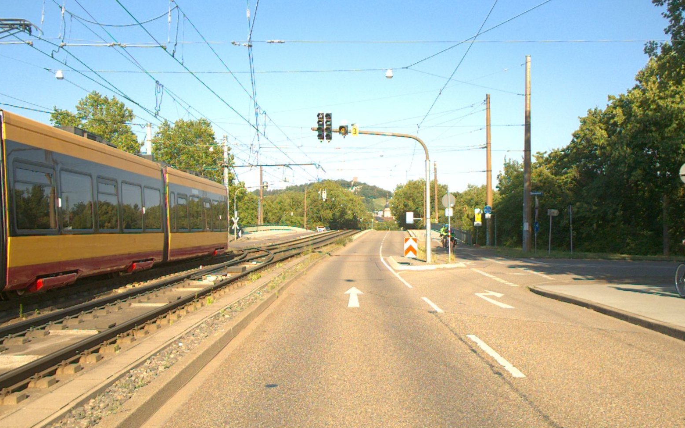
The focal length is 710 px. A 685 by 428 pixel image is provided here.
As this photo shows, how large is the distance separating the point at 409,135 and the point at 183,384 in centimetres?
2456

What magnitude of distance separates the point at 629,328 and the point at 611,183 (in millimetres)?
37466

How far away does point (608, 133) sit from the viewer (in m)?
46.8

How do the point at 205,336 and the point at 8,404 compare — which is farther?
the point at 205,336

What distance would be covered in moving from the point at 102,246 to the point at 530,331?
34.5 feet

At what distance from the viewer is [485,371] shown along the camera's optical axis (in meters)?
7.66

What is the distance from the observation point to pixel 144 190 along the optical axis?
20780 millimetres

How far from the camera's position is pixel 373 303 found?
14.7m

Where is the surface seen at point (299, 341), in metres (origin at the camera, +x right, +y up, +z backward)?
(-0.59, -1.67, -9.74)

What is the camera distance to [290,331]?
10.7 meters

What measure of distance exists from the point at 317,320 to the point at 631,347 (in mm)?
5015

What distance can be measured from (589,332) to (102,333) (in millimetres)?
7144

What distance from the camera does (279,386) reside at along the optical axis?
6.93 metres

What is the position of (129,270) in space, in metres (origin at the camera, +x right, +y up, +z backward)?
(-5.99, -1.51, -20.07)

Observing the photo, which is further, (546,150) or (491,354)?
(546,150)

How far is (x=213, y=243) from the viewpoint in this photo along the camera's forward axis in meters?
30.1

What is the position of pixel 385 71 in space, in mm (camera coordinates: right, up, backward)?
(1879, 5950, -31089)

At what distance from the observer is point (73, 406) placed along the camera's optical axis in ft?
17.9

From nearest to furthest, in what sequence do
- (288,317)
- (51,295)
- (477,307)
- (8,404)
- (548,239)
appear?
(8,404), (288,317), (477,307), (51,295), (548,239)

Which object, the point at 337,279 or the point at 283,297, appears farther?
the point at 337,279

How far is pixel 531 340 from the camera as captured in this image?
9795mm

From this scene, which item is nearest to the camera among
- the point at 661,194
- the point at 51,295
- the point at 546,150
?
the point at 51,295

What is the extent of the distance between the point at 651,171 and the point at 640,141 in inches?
72.3
